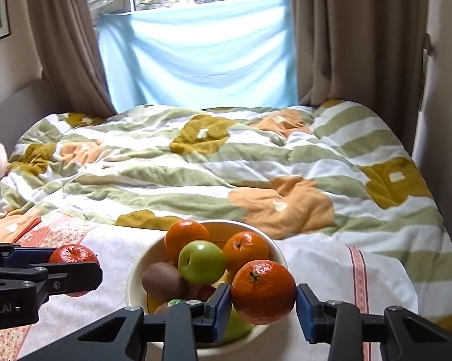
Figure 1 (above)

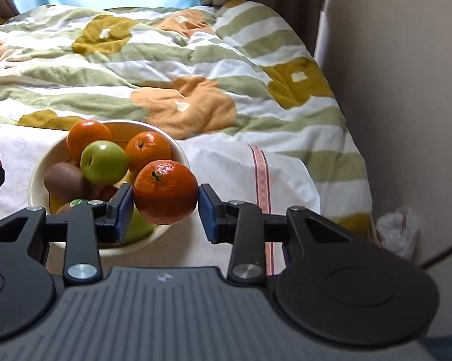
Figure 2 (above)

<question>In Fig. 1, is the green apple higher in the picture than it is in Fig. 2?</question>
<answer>no</answer>
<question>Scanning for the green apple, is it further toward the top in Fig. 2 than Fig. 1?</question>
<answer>yes</answer>
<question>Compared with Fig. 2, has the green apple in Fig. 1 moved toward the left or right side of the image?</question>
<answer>right</answer>
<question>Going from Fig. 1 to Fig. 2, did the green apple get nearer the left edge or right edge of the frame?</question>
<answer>left edge</answer>
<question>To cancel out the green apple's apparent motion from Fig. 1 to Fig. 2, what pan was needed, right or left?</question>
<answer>left</answer>
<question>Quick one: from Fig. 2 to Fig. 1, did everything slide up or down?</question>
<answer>down</answer>
